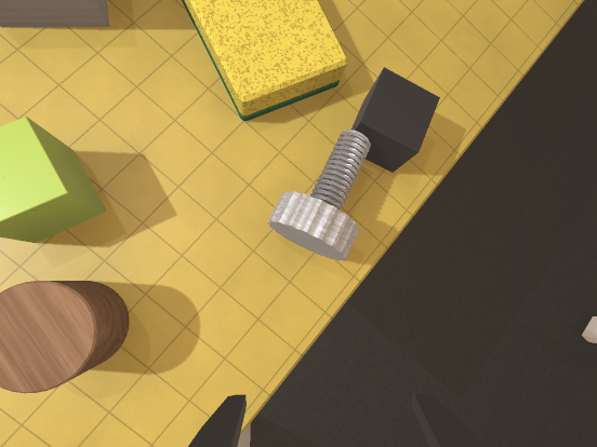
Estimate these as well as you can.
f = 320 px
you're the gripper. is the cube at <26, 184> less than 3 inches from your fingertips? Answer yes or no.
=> no
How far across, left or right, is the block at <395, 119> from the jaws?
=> right 1.6 inches
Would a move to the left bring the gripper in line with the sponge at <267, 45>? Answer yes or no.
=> yes
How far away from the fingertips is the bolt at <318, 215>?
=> 3.3 inches
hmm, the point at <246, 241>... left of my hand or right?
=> left
